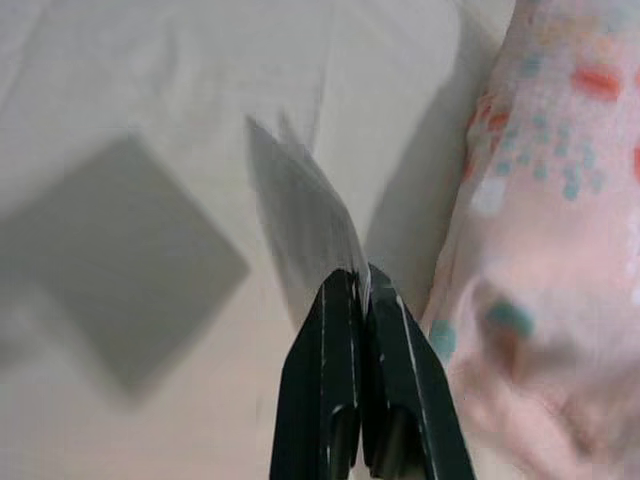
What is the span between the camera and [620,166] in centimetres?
37.4

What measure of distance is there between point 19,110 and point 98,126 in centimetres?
4.2

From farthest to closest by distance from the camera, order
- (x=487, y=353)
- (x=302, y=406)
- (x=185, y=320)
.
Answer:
(x=487, y=353) → (x=185, y=320) → (x=302, y=406)

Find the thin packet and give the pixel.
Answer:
[301,215]

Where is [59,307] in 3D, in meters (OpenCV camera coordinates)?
(-0.141, 0.037, 0.217)

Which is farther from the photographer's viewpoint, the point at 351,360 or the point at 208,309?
the point at 208,309

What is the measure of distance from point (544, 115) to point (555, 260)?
196 mm

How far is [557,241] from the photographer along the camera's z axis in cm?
31.7

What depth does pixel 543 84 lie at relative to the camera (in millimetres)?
466

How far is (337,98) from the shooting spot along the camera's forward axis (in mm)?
434

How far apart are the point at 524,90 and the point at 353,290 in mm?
476

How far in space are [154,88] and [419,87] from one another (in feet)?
1.217

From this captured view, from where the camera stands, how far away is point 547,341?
1.062 ft

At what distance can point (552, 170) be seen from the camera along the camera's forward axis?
367mm

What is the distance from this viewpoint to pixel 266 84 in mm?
381

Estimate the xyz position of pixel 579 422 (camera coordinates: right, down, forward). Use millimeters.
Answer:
(223, 160, 352)

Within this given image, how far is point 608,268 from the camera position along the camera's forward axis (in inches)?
12.31

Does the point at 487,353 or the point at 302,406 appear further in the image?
the point at 487,353
